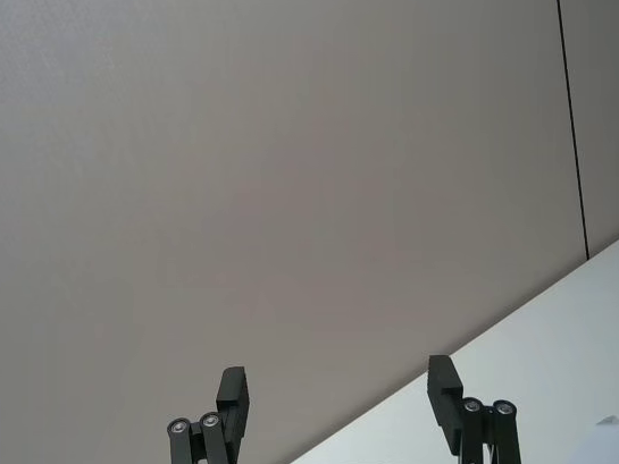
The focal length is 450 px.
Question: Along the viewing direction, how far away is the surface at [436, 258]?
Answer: 17 in

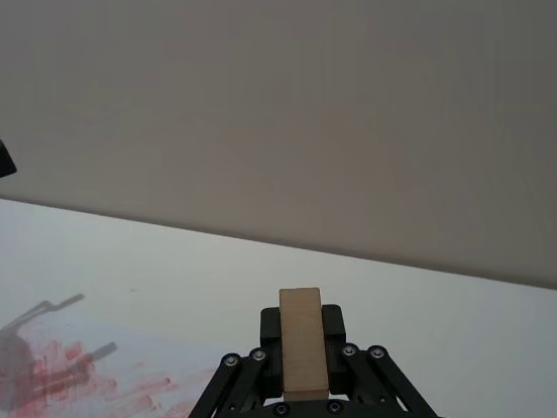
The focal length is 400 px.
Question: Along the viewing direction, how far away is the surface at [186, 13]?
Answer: 14 in

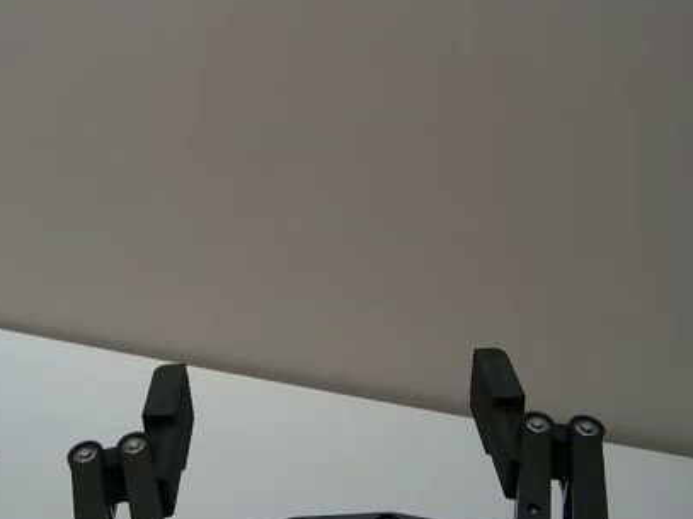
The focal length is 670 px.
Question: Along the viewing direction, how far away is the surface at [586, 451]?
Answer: 5 in

